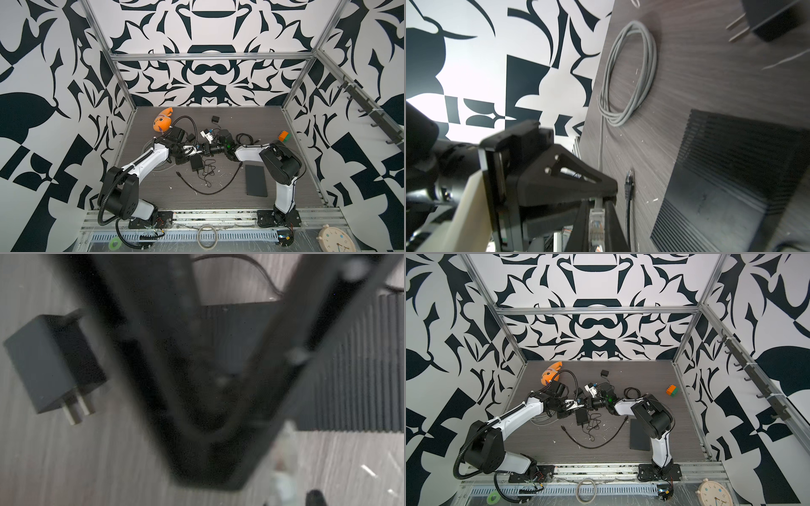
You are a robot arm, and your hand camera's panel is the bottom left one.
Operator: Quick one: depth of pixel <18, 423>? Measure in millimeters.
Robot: Approximately 270 millimeters.
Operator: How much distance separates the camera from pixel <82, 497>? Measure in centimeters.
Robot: Approximately 25.1 centimeters.
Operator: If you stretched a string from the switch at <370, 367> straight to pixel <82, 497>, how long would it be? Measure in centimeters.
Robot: Approximately 22.0 centimeters.
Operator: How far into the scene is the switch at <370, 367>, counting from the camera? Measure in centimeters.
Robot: Approximately 12.6 centimeters.
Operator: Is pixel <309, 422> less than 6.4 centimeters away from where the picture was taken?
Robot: No.
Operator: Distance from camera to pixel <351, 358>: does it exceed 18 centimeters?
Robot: No.
